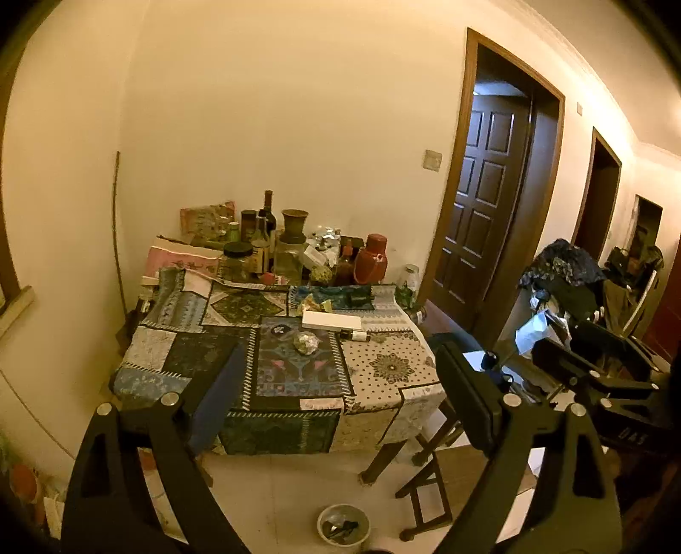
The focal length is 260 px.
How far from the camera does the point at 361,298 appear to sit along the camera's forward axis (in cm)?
78.6

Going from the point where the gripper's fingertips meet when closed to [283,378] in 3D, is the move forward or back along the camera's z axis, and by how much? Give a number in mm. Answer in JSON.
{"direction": "forward", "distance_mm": 365}

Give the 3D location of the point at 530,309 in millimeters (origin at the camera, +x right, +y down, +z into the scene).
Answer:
(1252, 229, 1390)

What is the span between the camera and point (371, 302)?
0.81m

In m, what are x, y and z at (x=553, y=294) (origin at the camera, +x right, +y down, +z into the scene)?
(1.244, 0.114, 1.161)

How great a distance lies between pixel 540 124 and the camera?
1.10 m

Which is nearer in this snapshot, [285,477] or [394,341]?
[394,341]

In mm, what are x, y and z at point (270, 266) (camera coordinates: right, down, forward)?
(-232, -26, 856)

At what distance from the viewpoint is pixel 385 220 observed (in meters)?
1.10

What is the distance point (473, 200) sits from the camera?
5.777 ft

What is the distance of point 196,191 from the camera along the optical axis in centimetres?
86.8

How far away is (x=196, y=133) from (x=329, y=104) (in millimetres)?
509

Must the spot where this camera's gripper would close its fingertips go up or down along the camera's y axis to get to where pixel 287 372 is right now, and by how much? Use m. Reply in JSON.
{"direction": "down", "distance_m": 0.168}

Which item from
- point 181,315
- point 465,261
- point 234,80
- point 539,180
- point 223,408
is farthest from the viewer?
point 465,261

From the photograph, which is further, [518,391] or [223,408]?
[518,391]

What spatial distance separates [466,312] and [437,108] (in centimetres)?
154.1

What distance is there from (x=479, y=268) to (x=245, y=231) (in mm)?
1654

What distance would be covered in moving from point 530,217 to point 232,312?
1719 mm

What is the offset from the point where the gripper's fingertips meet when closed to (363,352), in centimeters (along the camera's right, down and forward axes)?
(5.5, 14.9, 47.1)

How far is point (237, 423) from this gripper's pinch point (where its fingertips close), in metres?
0.43

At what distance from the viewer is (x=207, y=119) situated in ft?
2.47

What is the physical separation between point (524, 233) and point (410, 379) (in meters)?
1.45

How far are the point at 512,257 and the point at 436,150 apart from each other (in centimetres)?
100.1

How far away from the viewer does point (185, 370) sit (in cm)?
45.0

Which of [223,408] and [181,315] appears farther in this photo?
[181,315]

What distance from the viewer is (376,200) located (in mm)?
1048

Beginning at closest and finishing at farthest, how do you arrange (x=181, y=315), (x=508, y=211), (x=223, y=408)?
(x=223, y=408), (x=181, y=315), (x=508, y=211)
